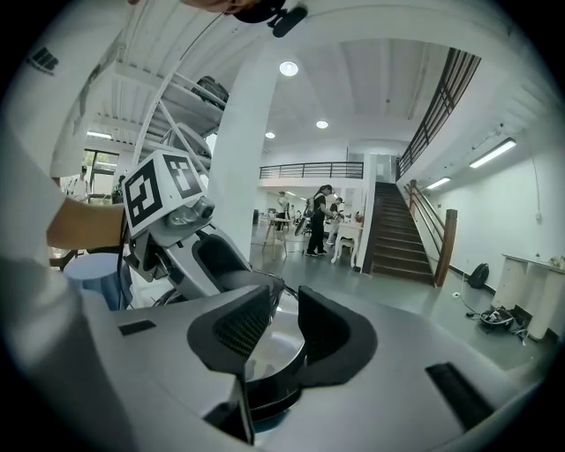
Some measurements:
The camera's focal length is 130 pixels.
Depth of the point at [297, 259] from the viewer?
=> around 102.0 in
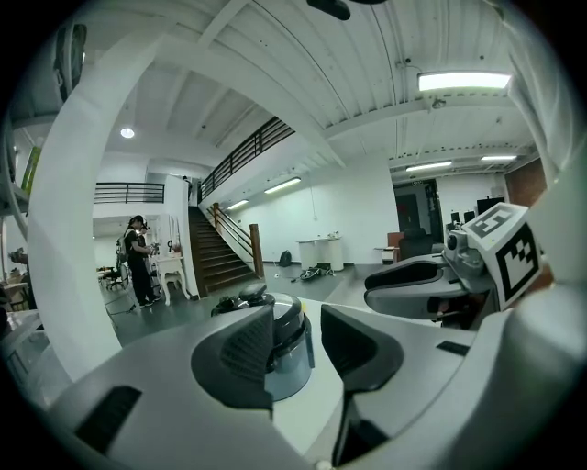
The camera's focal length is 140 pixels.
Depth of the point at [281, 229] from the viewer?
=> around 171.0 in
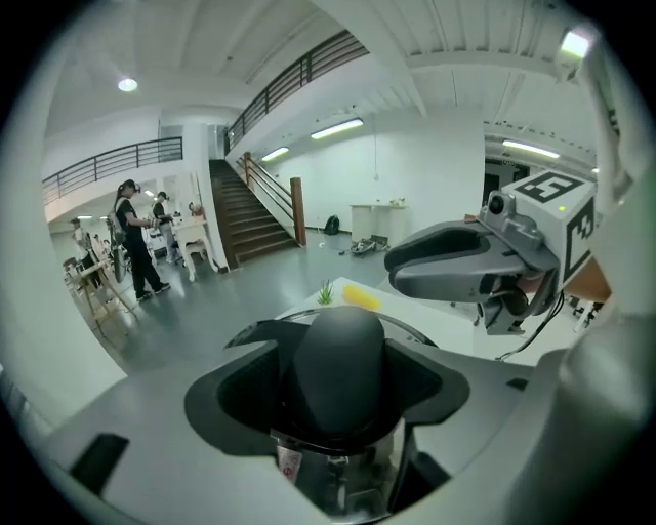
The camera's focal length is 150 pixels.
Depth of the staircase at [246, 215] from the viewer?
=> around 115.8 in
